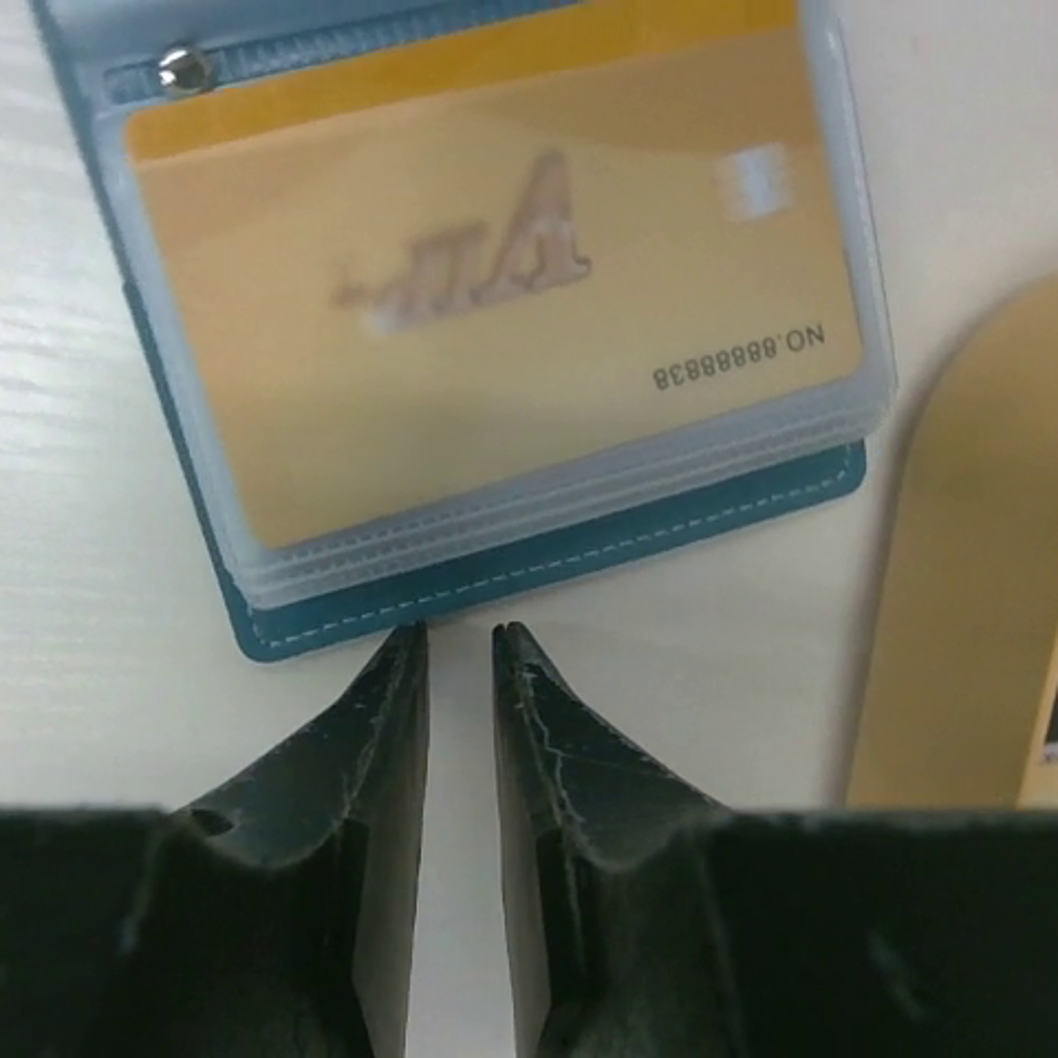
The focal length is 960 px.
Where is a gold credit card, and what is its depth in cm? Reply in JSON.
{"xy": [501, 225], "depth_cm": 11.8}
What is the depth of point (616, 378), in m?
0.125
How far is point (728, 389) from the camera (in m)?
0.129
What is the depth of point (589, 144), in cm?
11.7
